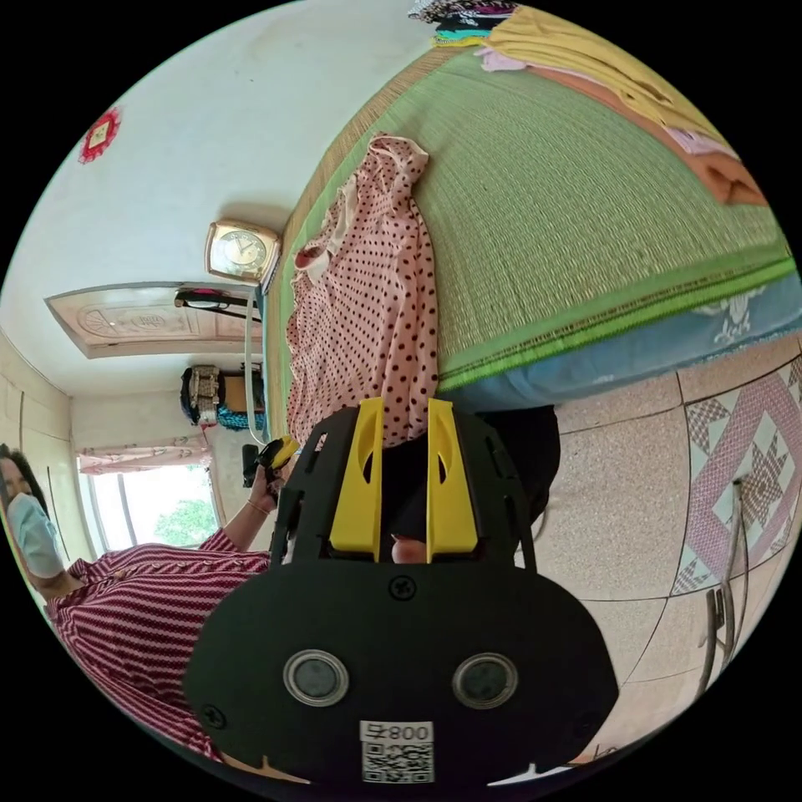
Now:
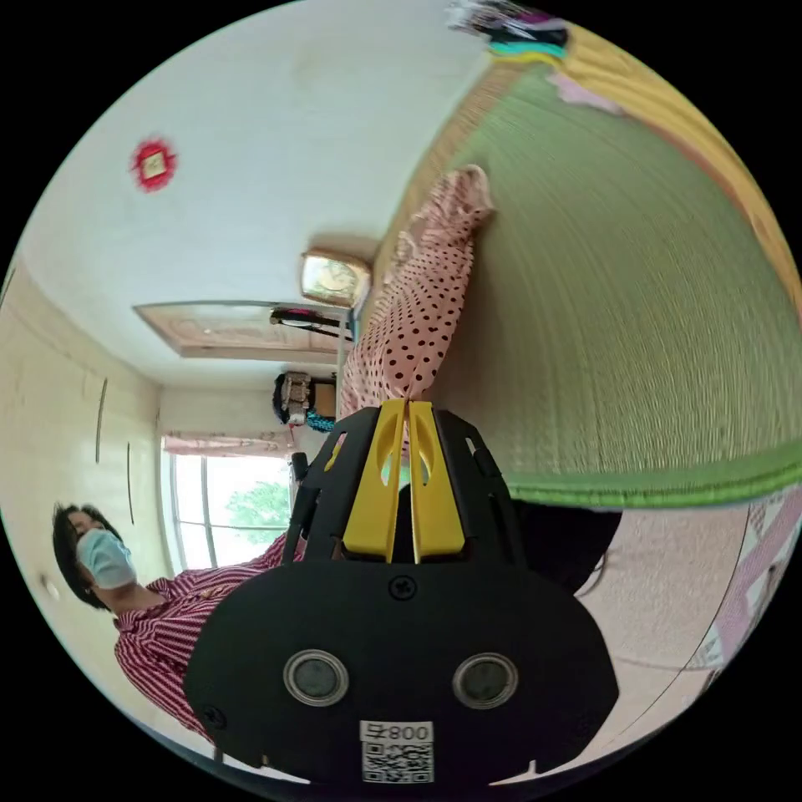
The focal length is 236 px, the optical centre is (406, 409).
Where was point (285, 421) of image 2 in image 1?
[196, 421]
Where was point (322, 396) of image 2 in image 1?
[232, 390]
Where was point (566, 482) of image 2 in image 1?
[486, 360]
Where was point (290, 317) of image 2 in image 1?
[195, 298]
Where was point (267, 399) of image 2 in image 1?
[175, 400]
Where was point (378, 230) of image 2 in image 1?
[291, 198]
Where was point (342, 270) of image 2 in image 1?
[252, 241]
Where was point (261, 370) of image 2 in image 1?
[167, 366]
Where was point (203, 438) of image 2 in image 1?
[116, 452]
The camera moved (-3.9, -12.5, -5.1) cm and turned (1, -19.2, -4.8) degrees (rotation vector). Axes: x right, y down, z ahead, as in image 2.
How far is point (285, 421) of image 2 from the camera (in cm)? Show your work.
Match in image 1: (196, 421)
Lens distortion: too large to triangulate
Depth ≈ 243.1 cm
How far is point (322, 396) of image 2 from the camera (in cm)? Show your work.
Match in image 1: (232, 390)
Lens distortion: too large to triangulate
Depth ≈ 267.0 cm
